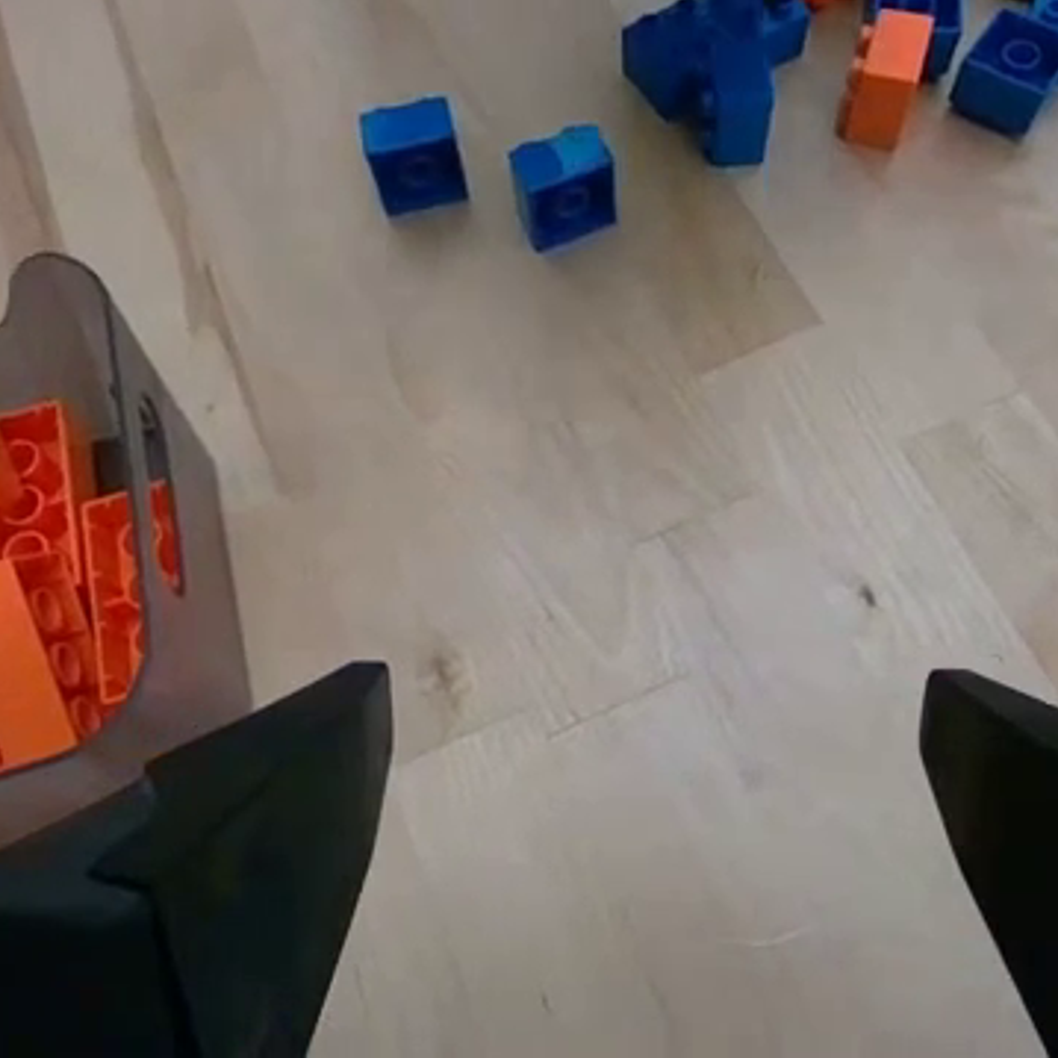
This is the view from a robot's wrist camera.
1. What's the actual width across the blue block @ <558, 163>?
3.5 centimetres
